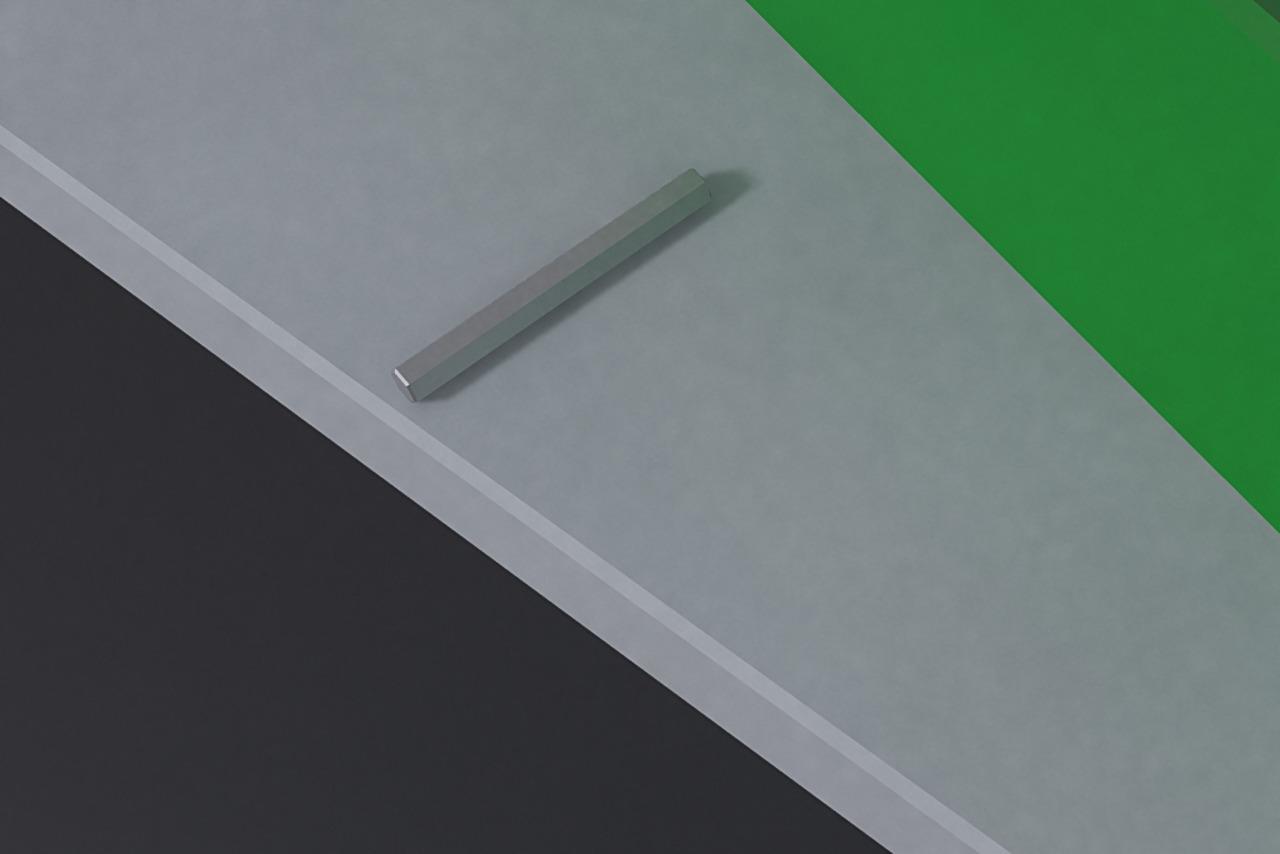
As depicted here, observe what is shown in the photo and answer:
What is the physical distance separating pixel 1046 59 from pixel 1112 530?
0.07 metres

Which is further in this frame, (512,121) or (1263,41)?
(512,121)

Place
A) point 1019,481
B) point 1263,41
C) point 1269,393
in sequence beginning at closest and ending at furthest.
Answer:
point 1263,41 → point 1269,393 → point 1019,481

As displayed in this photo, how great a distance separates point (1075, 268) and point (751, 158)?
56mm

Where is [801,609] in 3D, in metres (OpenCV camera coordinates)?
(0.023, 0.026, 0.255)

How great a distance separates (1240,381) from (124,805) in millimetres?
841

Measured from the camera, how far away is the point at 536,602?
40.48 inches

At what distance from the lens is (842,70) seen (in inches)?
11.41

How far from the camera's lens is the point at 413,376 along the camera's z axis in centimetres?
26.5

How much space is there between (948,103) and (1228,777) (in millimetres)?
105

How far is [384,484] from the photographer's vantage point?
1061mm

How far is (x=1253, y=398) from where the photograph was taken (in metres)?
0.25

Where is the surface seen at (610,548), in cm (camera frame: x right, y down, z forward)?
(-0.4, 1.8, 25.9)

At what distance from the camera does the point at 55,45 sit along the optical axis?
0.982 ft

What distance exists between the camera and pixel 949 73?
26.4cm

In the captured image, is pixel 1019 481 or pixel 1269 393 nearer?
pixel 1269 393

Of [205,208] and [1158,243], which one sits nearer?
[1158,243]

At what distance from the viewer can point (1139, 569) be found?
258mm

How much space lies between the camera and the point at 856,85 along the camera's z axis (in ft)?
0.95

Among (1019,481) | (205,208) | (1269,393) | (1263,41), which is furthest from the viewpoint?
(205,208)

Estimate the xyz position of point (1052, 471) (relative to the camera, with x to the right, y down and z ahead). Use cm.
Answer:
(6.1, 0.7, 26.5)

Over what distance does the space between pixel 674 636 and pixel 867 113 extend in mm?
93

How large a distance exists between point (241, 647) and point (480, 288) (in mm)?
778
